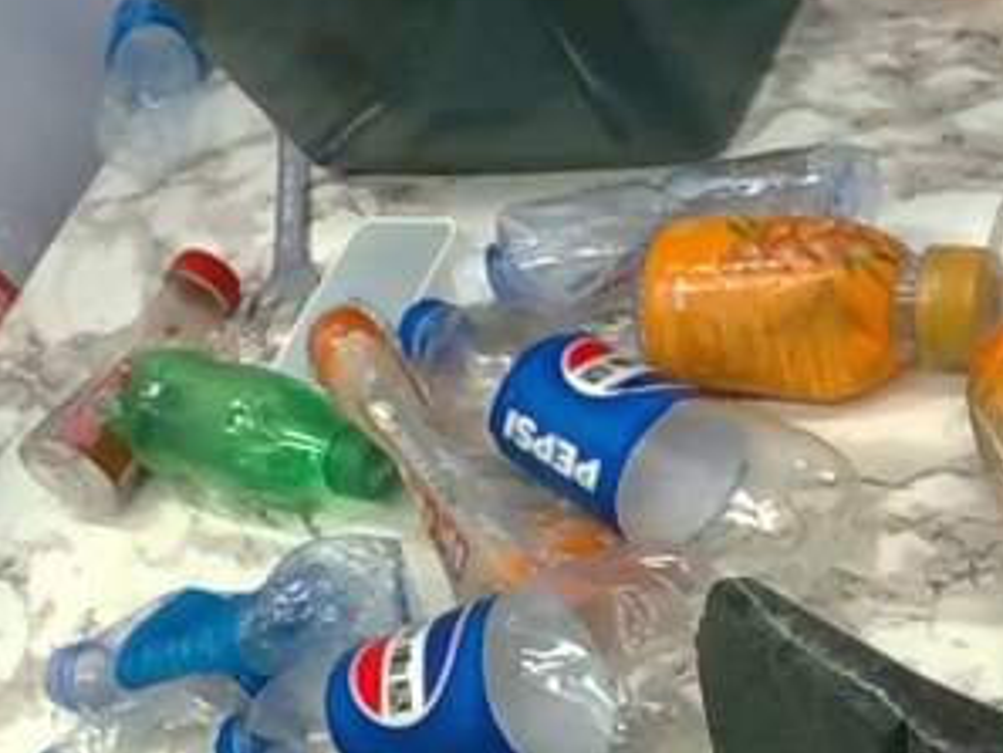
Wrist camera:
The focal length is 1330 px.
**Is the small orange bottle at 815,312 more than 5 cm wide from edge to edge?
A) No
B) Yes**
B

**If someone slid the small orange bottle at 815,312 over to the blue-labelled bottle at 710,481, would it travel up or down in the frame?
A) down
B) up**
A

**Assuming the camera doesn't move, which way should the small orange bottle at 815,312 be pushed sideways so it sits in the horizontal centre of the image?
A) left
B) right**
A

